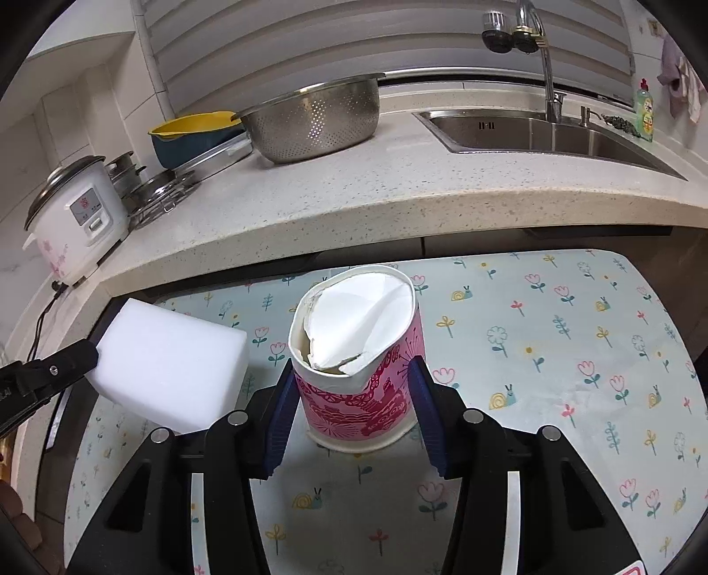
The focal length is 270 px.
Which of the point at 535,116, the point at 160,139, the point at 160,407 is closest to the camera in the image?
the point at 160,407

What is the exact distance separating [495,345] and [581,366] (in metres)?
0.071

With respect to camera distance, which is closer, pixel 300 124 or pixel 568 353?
pixel 568 353

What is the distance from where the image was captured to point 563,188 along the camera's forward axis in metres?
0.188

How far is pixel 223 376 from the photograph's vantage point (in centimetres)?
13.1

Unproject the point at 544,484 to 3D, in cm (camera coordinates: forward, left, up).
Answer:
(4.3, -4.6, -4.6)

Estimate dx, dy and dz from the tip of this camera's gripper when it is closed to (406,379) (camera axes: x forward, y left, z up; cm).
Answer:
(-2.2, -1.9, 0.3)

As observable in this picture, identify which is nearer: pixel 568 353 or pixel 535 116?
pixel 568 353

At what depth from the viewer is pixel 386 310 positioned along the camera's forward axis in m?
0.101

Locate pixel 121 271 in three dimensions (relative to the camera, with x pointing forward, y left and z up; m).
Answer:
(0.295, 0.347, 0.038)

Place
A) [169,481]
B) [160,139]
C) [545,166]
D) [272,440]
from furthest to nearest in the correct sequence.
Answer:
1. [160,139]
2. [545,166]
3. [272,440]
4. [169,481]

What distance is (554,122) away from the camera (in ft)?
1.511

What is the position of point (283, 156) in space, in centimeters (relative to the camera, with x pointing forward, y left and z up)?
(38.3, 11.4, 22.3)

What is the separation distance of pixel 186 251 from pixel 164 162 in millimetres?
485

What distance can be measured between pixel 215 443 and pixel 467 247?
0.837ft

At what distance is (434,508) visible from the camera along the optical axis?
112 millimetres

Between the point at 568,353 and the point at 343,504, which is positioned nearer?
the point at 343,504

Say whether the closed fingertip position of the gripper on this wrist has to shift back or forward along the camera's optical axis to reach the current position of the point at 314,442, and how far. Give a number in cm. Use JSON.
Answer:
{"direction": "forward", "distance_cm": 2.9}

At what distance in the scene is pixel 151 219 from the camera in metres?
0.459

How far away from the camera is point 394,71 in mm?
559

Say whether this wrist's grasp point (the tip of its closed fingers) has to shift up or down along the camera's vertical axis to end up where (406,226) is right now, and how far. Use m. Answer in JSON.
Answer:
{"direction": "up", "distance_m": 0.099}

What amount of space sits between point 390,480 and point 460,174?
26.1cm

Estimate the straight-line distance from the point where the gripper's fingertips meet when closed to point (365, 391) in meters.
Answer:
0.035

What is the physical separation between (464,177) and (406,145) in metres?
0.148

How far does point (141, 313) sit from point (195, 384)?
68 millimetres

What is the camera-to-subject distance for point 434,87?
0.562 meters

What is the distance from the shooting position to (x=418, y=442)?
0.471 feet
